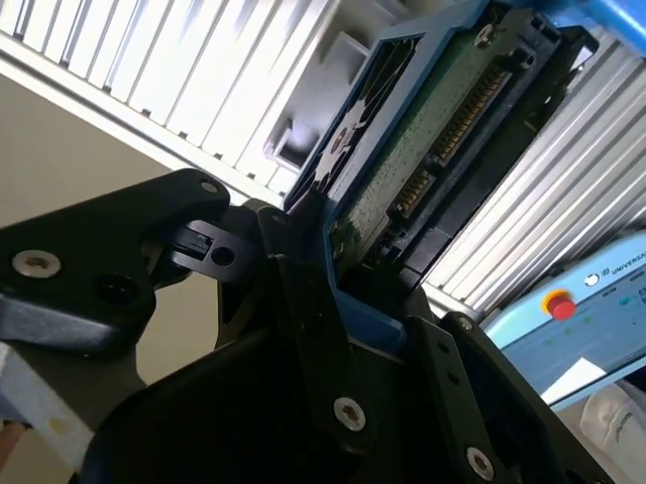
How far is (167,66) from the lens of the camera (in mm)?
383

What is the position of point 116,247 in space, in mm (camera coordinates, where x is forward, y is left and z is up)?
(78, 40, -2)

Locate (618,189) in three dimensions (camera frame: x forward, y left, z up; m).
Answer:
(0.459, -0.345, 0.059)

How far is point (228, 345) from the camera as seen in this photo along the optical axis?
3.17 inches

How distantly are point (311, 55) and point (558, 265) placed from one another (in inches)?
15.60

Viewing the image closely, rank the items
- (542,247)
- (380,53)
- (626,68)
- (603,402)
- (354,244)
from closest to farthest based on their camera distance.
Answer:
(354,244), (380,53), (626,68), (542,247), (603,402)

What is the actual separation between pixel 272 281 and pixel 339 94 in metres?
0.336

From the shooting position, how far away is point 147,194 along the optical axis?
0.097 metres

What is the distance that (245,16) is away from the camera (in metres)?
0.365

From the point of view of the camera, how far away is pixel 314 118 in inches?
15.80

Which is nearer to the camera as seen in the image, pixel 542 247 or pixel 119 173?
pixel 119 173

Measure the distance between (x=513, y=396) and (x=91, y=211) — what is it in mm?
107

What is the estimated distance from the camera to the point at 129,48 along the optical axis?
376 mm

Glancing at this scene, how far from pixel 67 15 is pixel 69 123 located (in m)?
0.100

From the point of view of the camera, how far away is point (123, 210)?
0.088 m

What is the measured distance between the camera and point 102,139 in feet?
1.358

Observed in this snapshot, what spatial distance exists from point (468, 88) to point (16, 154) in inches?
19.07

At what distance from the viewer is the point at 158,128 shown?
16.15 inches

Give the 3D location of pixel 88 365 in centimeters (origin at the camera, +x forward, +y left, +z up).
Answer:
(6.4, 3.8, -2.0)

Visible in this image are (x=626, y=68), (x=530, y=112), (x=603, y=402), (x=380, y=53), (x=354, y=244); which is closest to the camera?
(x=530, y=112)

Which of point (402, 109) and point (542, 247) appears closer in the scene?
point (402, 109)

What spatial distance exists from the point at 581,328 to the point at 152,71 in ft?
1.925

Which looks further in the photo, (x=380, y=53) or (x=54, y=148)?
(x=54, y=148)
